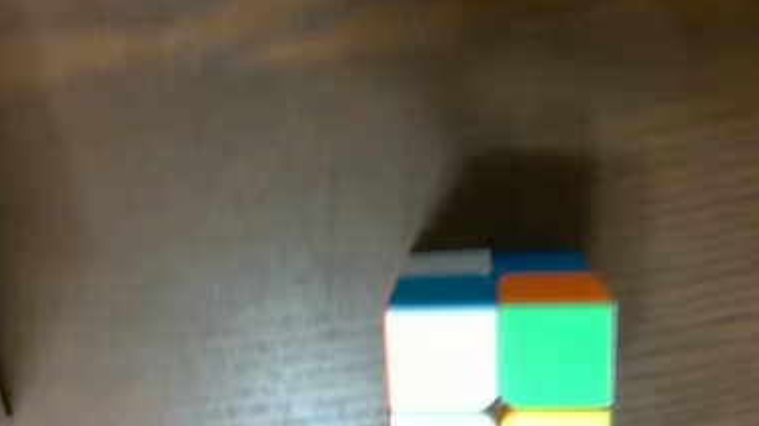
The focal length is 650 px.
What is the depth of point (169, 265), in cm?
19.3
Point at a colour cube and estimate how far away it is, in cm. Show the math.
Pixel: (499, 317)
Edges: (387, 378), (613, 378)
Size in pixels = 613 - 387 = 226 px
Actual size ≈ 4.9 cm
Distance from the camera = focal length × actual size / size in pixels = 650 × 4.9 / 226 = 14.1 cm
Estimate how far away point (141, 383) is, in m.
0.202
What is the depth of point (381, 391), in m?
0.199
